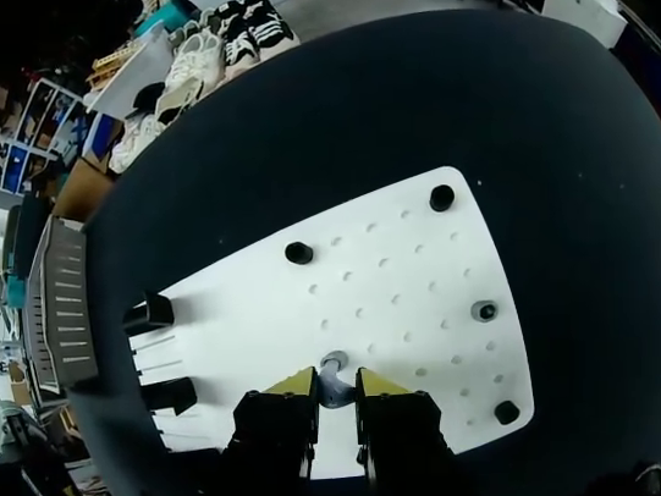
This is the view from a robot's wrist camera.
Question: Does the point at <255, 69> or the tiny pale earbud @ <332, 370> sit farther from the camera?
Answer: point at <255, 69>

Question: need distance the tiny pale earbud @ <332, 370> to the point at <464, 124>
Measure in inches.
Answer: 6.5

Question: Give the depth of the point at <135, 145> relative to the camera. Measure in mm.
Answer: 598

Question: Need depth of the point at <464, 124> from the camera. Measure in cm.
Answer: 13.9

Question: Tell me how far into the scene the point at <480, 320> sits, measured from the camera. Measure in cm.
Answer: 10.6

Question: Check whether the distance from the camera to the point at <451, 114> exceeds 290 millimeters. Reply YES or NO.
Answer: NO

